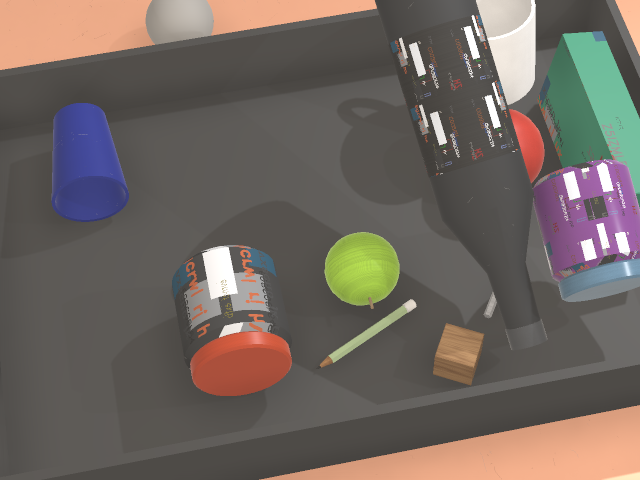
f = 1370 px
Measured in 3D, the distance from the cup at (84, 159) to the ball at (178, 20) is seven inches.
The camera is separated from the pencil at (368, 333) by forty-five inches.
The distance between the lens and the ball at (178, 20) is fifty inches.
The depth at the box at (590, 105) is forty-six inches.
The depth of the spot at pixel (85, 161) is forty-six inches.
